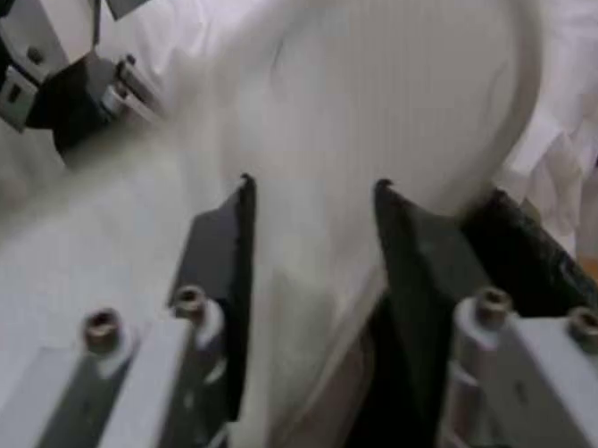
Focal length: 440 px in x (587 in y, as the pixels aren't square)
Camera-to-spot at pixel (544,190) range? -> 20.8 inches
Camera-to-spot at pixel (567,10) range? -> 30.7 inches
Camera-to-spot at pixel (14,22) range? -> 6.8 inches
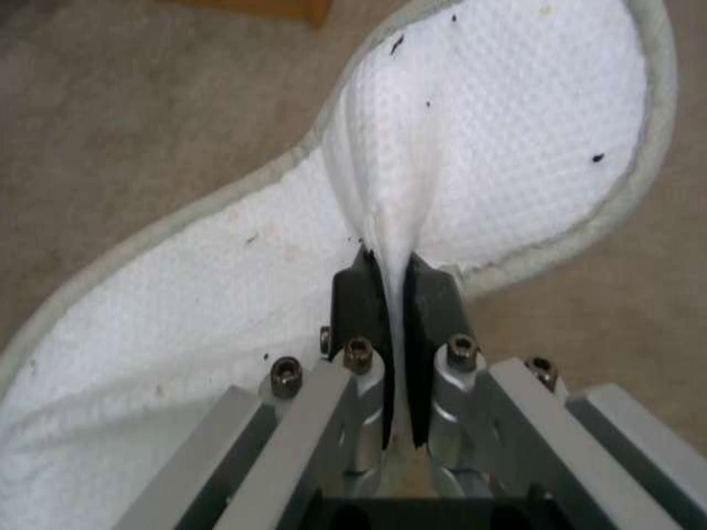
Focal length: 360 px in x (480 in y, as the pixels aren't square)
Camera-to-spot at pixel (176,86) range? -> 17.7 inches
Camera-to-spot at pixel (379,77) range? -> 5.4 inches
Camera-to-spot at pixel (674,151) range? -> 15.2 inches
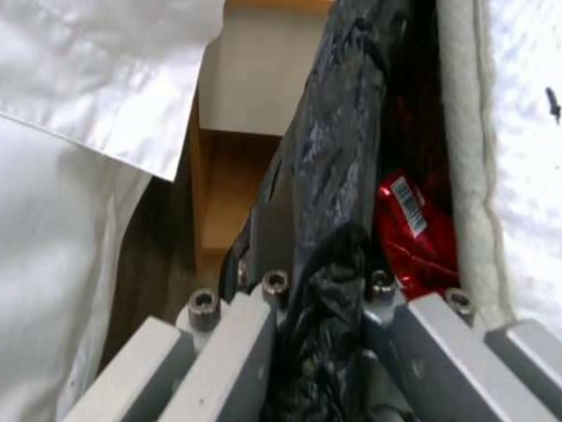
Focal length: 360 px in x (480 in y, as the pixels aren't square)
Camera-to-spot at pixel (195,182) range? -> 21.1 inches
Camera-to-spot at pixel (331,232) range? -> 3.8 inches
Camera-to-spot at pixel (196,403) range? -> 2.6 inches
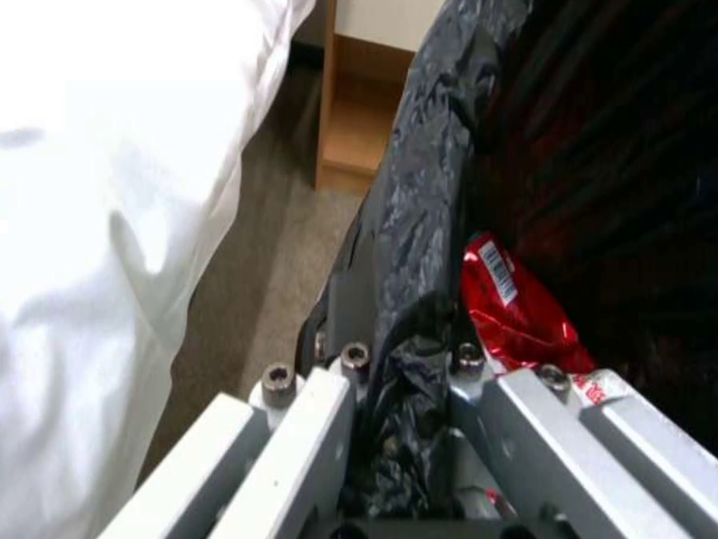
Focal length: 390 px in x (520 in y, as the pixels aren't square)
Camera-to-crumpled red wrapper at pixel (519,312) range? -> 9.3 inches
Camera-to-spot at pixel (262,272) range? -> 28.7 inches
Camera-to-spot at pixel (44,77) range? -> 5.4 inches
